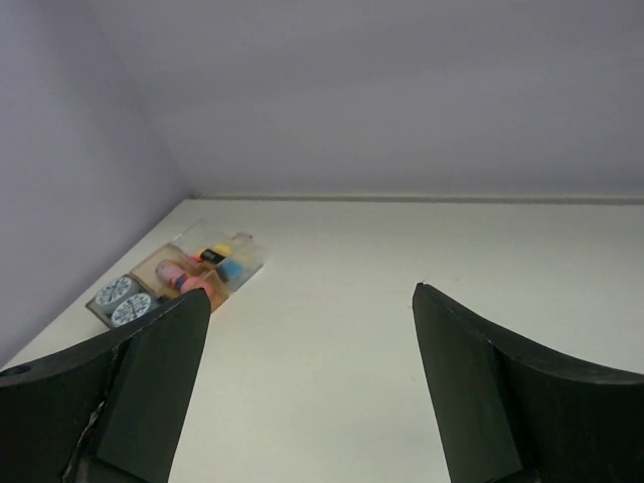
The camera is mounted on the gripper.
What is the depth value of the spot at (x=622, y=68)? In cm, please. -> about 48.8 cm
What is the depth value of the spot at (x=526, y=142)? In cm, please. -> about 59.4 cm
What is the depth value of the spot at (x=340, y=217)? In cm, please. -> about 73.1 cm
What is the depth value of the spot at (x=279, y=86)? In cm, please. -> about 71.6 cm
What is the depth value of the spot at (x=546, y=209)? In cm, please. -> about 60.2 cm
What is the depth value of the spot at (x=103, y=329)? In cm, please. -> about 66.0 cm
Please report the distance between the lens and the spot at (x=608, y=316). In cm, please. -> about 44.0 cm
